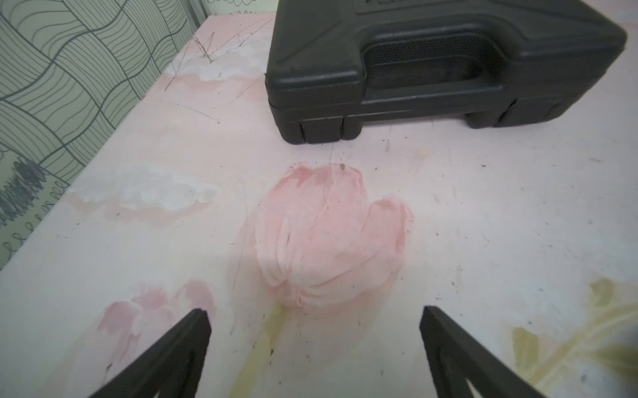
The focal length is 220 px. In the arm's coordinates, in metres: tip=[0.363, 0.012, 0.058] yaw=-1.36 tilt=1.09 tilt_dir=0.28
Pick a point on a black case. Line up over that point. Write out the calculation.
Black case: at (501, 61)
Where the gripper would land: (325, 332)
Error right in the picture ≈ 0.127 m
Error up in the picture ≈ 0.140 m
Picture right, in the arm's axes = (cos(yaw), sin(yaw)) = (cos(-1.36), sin(-1.36)) = (0.209, -0.978)
Picture up, in the arm's axes = (-sin(yaw), cos(yaw)) = (0.978, 0.209)
Move = error right · picture right + error up · picture up = 0.127 · (0.209, -0.978) + 0.140 · (0.978, 0.209) = (0.163, -0.095) m
Goal = tip + move = (0.363, 0.012) + (0.163, -0.095) = (0.526, -0.083) m
Length of the move = √(0.163² + (-0.095)²) = 0.189 m
Already lined up (within 0.02 m)? 0.189 ≥ 0.02, so no
